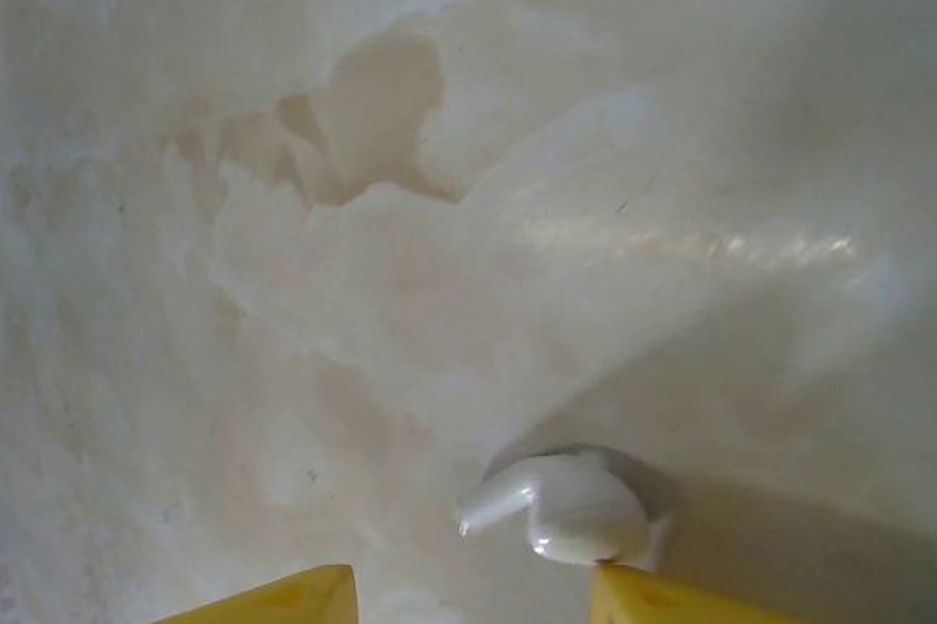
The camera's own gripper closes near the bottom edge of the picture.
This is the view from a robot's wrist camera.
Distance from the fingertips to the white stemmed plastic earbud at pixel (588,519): 2 cm.
